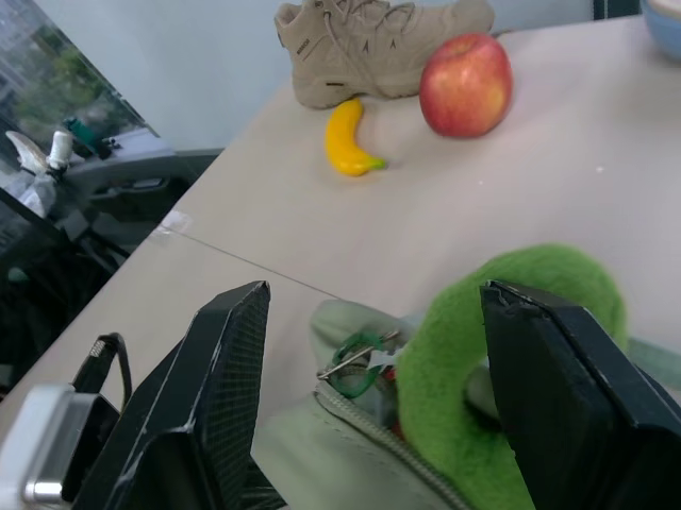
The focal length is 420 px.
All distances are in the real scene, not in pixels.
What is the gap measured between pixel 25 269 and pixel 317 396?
1.093 meters

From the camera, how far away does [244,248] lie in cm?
45.9

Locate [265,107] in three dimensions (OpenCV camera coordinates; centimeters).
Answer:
(-10.5, -22.4, 63.3)

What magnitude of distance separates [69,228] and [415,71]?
88.3 centimetres

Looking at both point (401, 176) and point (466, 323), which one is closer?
point (466, 323)

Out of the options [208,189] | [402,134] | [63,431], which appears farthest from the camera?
[208,189]

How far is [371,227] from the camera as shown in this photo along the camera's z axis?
14.89 inches

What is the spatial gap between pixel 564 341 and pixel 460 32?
0.417 meters

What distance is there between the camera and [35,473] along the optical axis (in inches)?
5.84

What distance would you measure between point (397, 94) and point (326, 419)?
41.0 cm

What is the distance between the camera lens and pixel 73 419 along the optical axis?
16.3cm

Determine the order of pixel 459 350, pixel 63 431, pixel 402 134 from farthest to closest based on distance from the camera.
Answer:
pixel 402 134
pixel 63 431
pixel 459 350

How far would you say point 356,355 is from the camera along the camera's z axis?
0.136 metres

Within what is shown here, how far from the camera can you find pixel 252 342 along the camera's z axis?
0.277ft

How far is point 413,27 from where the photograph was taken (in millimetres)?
427

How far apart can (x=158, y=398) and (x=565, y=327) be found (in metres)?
0.066

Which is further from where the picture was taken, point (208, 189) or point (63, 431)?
point (208, 189)

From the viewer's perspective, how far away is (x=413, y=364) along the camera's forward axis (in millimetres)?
107

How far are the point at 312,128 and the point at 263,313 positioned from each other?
0.467m

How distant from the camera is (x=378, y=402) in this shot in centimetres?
12.1

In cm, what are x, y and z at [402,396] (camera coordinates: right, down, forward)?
(1.7, 3.7, 10.8)

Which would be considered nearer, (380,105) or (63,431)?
(63,431)

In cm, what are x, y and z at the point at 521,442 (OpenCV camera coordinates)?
(3.4, 3.4, 7.6)
